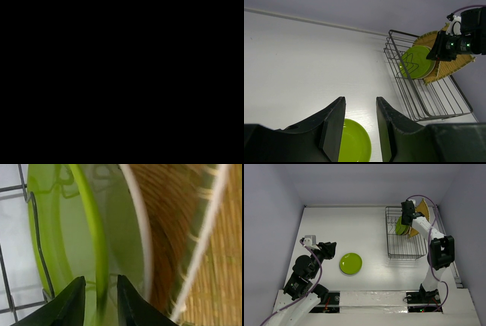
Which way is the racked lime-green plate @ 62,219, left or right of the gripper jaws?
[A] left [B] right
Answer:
[A] left
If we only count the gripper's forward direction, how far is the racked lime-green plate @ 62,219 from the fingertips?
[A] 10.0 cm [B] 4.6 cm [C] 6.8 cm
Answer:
[C] 6.8 cm
